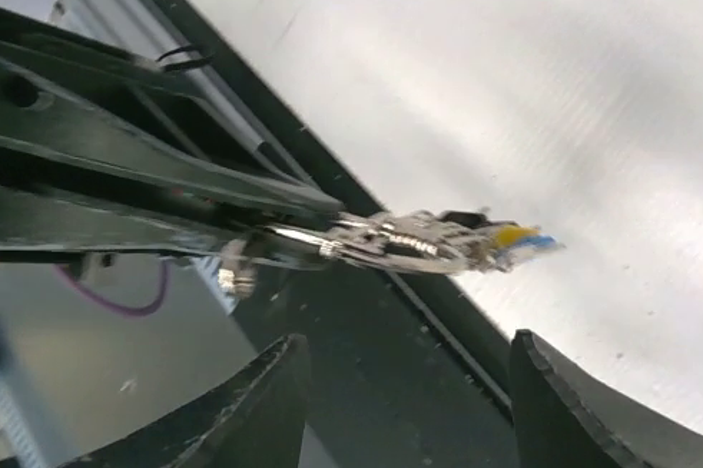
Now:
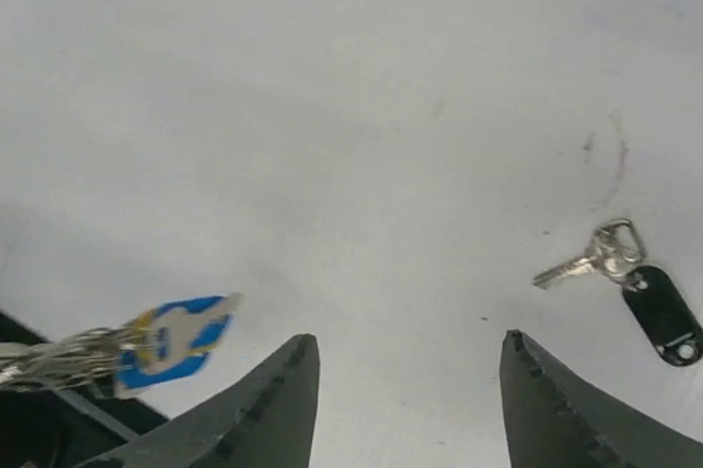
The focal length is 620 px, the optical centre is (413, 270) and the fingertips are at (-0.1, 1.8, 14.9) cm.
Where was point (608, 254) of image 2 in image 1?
out of view
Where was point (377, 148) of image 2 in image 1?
[687, 16]
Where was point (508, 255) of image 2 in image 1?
out of view
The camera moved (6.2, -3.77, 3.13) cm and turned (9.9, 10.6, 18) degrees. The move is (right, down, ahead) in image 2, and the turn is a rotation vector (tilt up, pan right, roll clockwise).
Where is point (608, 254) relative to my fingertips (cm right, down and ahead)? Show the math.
Match in image 1: out of view, so can't triangulate
Estimated depth: about 28.6 cm
Right of the camera = (x - centre x) * depth / focal length = (608 - 413) * 28.6 / 620 = 9.0 cm
Down from the camera = (y - centre y) * depth / focal length = (254 - 270) * 28.6 / 620 = -0.7 cm
From the fingertips = (right, down, depth) - fingertips = (9.0, -0.7, 28.6) - (-0.1, 1.8, 14.9) = (9.1, -2.5, 13.7) cm
If I closed now, would that point be between the fingertips? no
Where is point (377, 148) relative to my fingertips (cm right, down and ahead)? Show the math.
Match in image 1: (687, 16)
Lens distortion: small
Corrected for the turn = (687, 16) rotated by (-9.9, -10.6, -18) degrees = (484, 95)
Shift in x = 484 - 377 = 107 px
Pixels from centre = 484 - 413 = 71 px
Depth = (focal length * move right - pixels from centre * move ahead) / shift = (620 * 6.2 - 71 * 3.13) / 107 = (3844 - 222.23) / 107 = 3621.77 / 107 = 33.8 cm
Right of the camera = (x - centre x) * depth / focal length = (377 - 413) * 33.8 / 620 = -2.0 cm
Down from the camera = (y - centre y) * depth / focal length = (148 - 270) * 33.8 / 620 = -6.7 cm
From the fingertips = (right, down, depth) - fingertips = (-2.0, -6.7, 33.8) - (-0.1, 1.8, 14.9) = (-1.9, -8.5, 18.9) cm
If I closed now, would that point be between the fingertips? no
